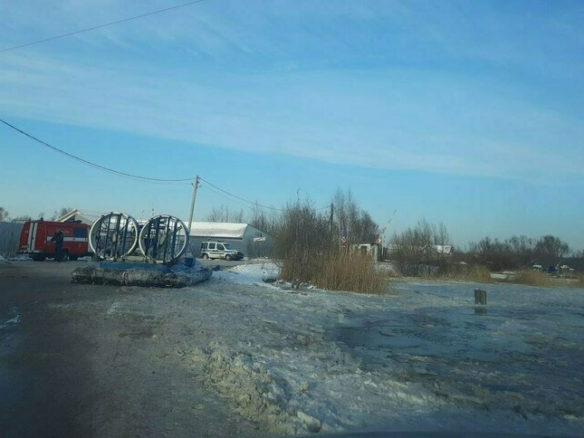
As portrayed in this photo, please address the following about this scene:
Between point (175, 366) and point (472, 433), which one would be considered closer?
point (472, 433)

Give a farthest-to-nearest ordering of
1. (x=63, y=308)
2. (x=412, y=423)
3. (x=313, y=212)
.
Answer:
1. (x=313, y=212)
2. (x=63, y=308)
3. (x=412, y=423)

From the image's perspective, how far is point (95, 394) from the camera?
608 cm

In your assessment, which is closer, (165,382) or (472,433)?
(472,433)

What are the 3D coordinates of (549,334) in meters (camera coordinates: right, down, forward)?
(5.92, 2.66, 12.82)

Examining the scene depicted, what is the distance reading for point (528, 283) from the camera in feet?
129

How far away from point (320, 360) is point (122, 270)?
34.5ft

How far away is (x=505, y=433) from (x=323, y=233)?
792 inches

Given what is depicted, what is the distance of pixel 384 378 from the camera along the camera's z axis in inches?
282

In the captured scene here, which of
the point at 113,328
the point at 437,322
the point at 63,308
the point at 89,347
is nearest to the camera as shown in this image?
the point at 89,347

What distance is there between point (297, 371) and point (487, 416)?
2.51 metres

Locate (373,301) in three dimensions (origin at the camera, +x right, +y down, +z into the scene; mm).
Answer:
(2675, 2718, 18383)

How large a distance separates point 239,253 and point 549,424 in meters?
56.9

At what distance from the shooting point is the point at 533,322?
15187 mm

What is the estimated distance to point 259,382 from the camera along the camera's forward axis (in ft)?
21.3

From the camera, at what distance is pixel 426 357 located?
9071mm

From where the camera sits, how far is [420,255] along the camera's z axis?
1757 inches

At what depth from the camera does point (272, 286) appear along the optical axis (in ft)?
69.0

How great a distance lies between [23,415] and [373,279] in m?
17.5

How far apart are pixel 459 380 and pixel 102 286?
1224 centimetres

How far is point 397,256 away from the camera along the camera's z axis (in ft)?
147

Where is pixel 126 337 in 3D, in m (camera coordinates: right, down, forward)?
(-2.70, 1.93, 9.23)

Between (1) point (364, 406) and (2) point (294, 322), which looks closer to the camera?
(1) point (364, 406)
